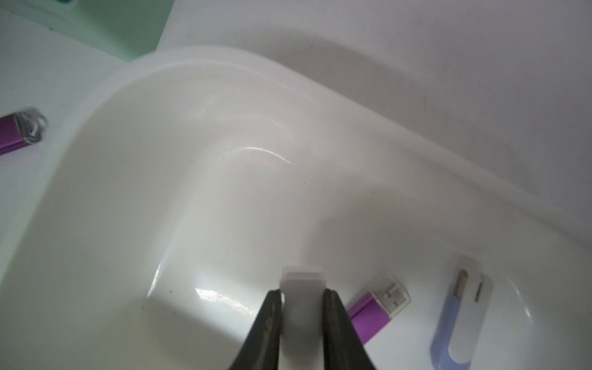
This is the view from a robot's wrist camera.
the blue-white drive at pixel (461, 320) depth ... 12.5 cm.
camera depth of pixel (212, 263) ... 12.0 cm.
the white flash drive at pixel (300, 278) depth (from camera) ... 8.8 cm.
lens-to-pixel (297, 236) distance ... 12.2 cm.
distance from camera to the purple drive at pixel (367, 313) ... 11.8 cm.
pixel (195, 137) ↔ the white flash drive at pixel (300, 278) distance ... 9.0 cm.
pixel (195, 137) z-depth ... 11.7 cm.
